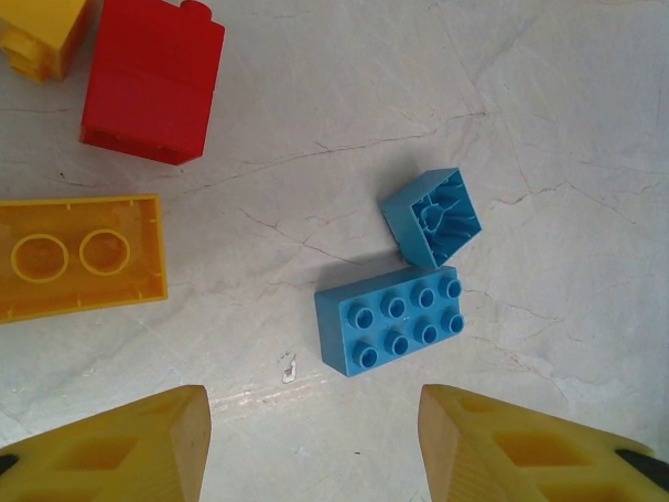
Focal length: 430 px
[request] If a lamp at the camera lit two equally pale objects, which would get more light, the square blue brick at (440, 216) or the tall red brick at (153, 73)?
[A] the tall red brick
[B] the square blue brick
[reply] A
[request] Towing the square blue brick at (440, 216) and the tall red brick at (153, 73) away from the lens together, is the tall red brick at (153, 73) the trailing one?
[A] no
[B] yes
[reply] B
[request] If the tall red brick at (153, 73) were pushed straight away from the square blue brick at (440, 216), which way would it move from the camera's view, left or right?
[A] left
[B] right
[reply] A
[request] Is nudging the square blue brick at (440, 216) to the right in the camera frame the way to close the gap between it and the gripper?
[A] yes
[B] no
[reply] B
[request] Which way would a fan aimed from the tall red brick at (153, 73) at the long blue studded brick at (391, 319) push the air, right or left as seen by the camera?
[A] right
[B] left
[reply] A
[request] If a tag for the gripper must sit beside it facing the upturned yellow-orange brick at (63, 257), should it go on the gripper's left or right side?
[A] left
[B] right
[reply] A
